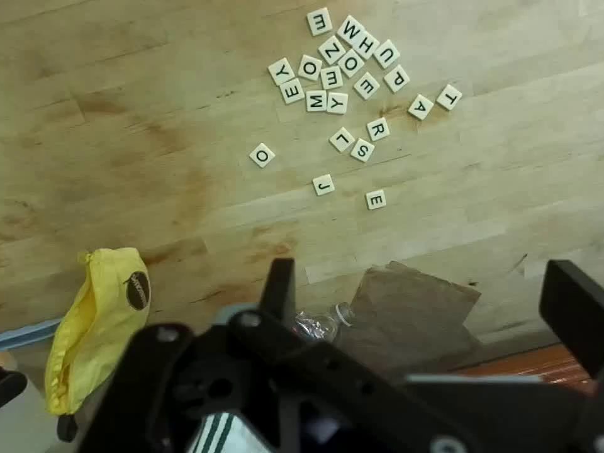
How big is the depth gap between point [257, 277] and point [76, 88]? Give it in cm. Digits only.
9.5
how far is it point [450, 116] to point [594, 431]
Give it in cm. Digits only.
42.0
Does point [24, 161] appear closer to the camera than point [594, 431] in this picture?
no
